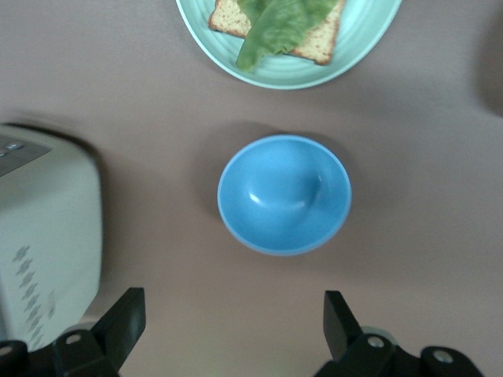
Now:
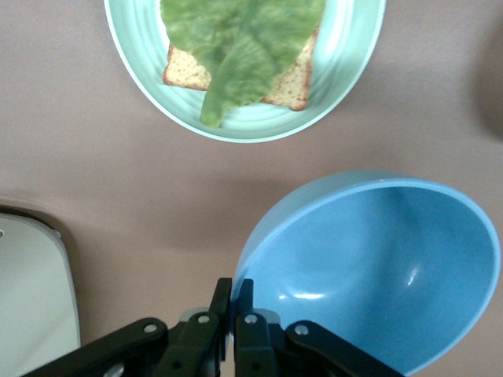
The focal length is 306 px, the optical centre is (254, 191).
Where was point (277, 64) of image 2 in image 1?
[311, 17]
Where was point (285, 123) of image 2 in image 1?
[310, 75]
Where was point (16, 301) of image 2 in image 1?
[63, 204]
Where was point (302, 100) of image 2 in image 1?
[327, 54]
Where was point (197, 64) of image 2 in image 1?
[240, 11]
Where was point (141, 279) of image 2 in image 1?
[161, 211]
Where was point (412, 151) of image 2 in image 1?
[416, 116]
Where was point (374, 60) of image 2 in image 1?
[393, 28]
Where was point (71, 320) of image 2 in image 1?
[97, 240]
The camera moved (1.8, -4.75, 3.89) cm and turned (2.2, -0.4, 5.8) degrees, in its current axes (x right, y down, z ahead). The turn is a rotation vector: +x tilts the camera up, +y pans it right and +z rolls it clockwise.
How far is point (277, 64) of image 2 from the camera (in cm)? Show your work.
Match in image 1: (311, 17)
Lens distortion: small
Without the rotation = (311, 17) rotated by (-2.2, 0.4, -5.8) degrees = (295, 27)
Shift in y = 27 - 64 = -37 px
Pixels from centre = 27 - 191 = -164 px
Depth = (focal length · move down - pixels from centre · move ahead) / shift = (306 · (-4.75) - (-164) · 3.89) / (-37) = (-1453.5 - (-637.96)) / (-37) = -815.54 / (-37) = 22.0 cm
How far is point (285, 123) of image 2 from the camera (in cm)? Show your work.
Match in image 1: (310, 75)
Lens distortion: small
Without the rotation = (310, 75) rotated by (-2.2, 0.4, -5.8) degrees = (300, 83)
Shift in y = 83 - 123 = -40 px
Pixels from centre = 83 - 191 = -108 px
Depth = (focal length · move down - pixels from centre · move ahead) / shift = (306 · (-4.75) - (-108) · 3.89) / (-40) = (-1453.5 - (-420.12)) / (-40) = -1033.38 / (-40) = 25.8 cm
